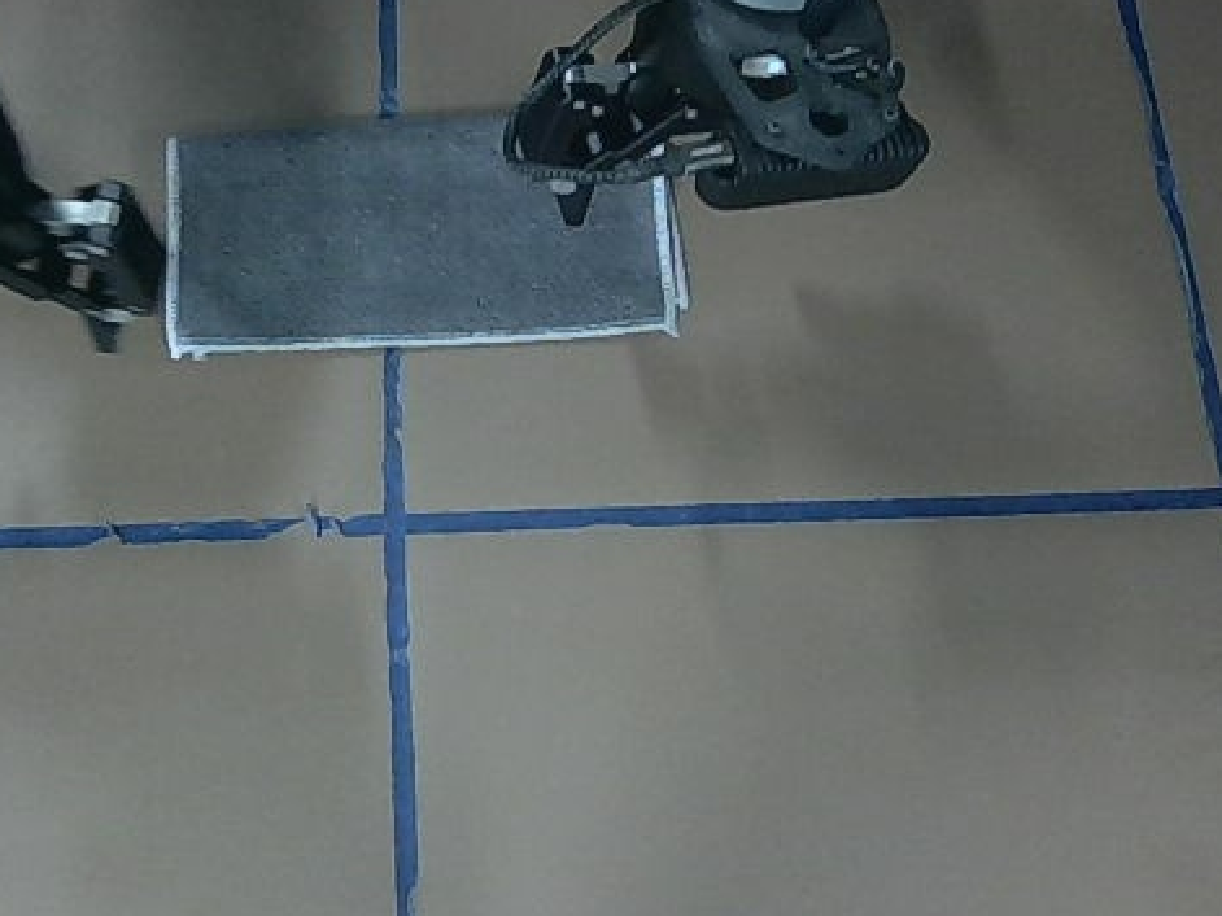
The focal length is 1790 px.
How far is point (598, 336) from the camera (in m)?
0.88
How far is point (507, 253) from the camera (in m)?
0.89
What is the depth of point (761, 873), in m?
0.78
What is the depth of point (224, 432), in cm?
85.0
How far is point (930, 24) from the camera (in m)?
0.96
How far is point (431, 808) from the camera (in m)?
0.78
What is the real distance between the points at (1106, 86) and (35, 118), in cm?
56.0
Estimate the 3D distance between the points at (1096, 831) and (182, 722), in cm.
40.6
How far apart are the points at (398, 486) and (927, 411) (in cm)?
25.9
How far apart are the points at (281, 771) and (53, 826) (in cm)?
10.0
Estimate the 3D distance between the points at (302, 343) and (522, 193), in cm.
13.3
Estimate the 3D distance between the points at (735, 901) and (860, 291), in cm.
29.9
